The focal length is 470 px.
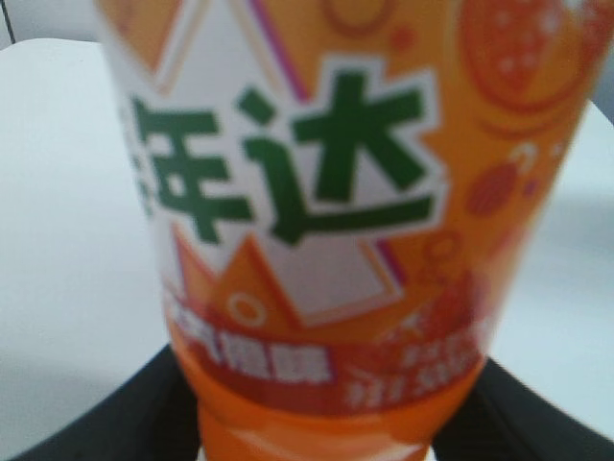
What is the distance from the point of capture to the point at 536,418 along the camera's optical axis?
0.246ft

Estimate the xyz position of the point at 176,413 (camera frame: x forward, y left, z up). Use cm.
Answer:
(7.9, 2.2, -3.3)

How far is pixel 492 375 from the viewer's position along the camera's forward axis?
0.287 feet

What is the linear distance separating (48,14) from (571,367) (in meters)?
0.553

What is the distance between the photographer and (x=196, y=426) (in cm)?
8.5

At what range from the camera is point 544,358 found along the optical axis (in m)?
0.224

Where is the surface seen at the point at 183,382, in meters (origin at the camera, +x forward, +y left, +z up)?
(0.088, 0.024, -0.031)

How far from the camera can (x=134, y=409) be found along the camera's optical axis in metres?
0.080

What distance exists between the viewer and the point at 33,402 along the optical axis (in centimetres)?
20.1

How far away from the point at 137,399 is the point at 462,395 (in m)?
0.057

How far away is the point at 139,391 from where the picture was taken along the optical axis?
85 mm

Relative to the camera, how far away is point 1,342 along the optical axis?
22.0 cm

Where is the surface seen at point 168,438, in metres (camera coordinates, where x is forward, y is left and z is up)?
(0.073, 0.022, -0.034)

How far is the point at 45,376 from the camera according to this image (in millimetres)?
210
